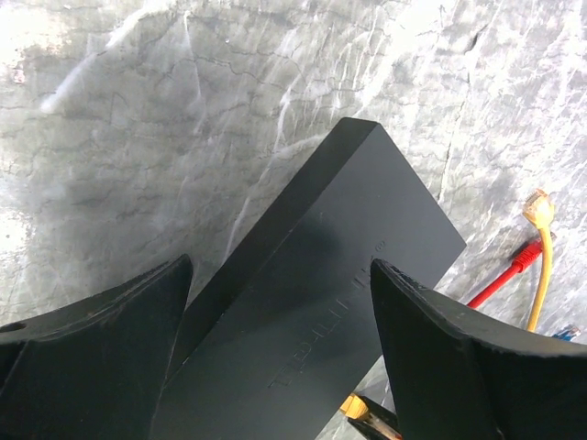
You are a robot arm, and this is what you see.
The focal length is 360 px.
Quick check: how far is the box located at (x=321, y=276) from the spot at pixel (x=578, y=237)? 0.286 m
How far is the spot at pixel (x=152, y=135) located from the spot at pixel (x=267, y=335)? 0.093 m
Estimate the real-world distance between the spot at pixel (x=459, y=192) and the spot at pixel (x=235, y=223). 0.143 m
